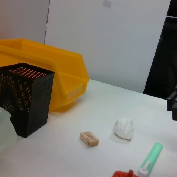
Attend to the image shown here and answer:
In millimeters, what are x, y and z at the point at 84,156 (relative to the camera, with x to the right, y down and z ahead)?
(-7, 112, 373)

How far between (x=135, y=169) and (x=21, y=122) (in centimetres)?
20.3

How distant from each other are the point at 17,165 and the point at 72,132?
13.6 centimetres

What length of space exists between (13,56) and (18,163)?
244 millimetres

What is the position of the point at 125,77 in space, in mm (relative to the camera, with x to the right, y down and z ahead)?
(136, -40, 822)

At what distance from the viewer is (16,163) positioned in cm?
32.7

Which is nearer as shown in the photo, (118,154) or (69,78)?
(118,154)

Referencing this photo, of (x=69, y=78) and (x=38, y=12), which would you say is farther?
(x=38, y=12)

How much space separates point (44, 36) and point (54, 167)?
0.583m

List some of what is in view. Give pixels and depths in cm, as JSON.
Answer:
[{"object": "green-and-white stick", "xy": [150, 159], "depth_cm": 38.1}]

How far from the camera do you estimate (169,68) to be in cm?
179.4

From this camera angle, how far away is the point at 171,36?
178.4 centimetres

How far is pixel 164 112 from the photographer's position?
0.636m

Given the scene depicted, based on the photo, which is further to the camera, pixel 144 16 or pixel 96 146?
pixel 144 16

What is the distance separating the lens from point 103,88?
73.2 centimetres

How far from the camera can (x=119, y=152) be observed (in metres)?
0.404

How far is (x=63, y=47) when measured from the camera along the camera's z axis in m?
0.827

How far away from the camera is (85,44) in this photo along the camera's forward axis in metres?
0.813
